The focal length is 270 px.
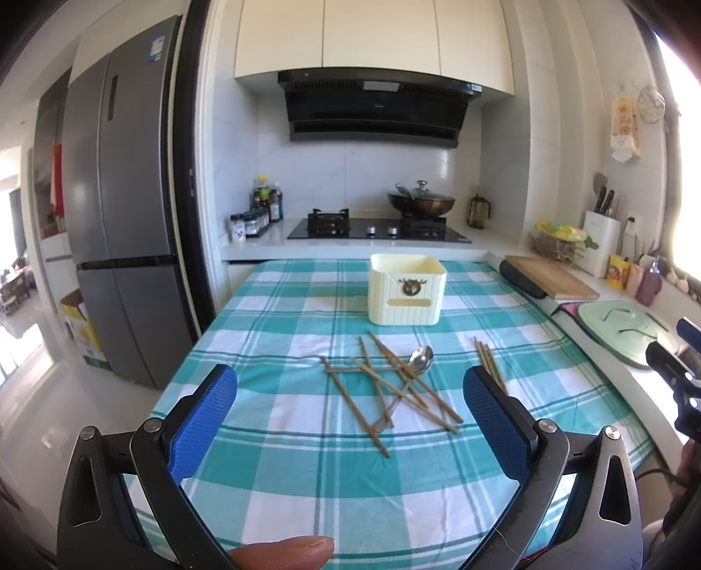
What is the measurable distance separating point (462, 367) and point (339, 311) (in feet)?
1.028

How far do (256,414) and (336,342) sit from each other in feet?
0.727

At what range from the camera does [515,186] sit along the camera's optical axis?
100.8cm

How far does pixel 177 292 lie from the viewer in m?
0.934

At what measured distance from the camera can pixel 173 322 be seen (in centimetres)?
99.3

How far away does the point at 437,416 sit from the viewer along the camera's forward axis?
1.154 ft

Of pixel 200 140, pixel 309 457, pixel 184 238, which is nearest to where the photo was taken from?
pixel 309 457

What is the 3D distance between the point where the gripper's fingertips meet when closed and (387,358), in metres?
0.371

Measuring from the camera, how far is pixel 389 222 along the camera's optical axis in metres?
1.301

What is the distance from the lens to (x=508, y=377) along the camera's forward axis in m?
0.417

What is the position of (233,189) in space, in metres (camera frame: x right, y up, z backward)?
(-0.485, 0.426, -1.016)

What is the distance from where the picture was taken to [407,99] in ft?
3.347

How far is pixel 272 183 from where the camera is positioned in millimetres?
1330

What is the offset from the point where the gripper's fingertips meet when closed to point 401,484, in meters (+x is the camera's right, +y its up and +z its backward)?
(0.064, -0.196, -0.127)

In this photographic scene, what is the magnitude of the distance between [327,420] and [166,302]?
95.5cm

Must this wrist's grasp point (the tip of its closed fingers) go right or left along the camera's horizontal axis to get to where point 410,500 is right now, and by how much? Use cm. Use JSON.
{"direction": "right", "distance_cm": 7.2}

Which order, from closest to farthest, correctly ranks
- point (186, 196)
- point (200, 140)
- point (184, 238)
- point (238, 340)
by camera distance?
point (238, 340) → point (200, 140) → point (186, 196) → point (184, 238)

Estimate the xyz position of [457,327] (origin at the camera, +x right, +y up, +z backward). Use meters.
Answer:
(0.246, -0.084, -0.574)

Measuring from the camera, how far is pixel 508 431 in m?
0.068

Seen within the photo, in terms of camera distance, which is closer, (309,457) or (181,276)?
(309,457)

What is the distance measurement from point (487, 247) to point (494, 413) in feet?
3.456

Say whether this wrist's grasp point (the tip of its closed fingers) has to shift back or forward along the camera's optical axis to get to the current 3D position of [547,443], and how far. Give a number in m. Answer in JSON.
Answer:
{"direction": "back", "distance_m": 0.076}

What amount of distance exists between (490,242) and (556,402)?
856mm

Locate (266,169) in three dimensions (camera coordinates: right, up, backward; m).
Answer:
(-0.447, 0.657, -1.327)

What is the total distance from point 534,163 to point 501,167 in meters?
0.248

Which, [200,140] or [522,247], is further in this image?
[522,247]

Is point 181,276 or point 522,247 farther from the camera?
point 522,247
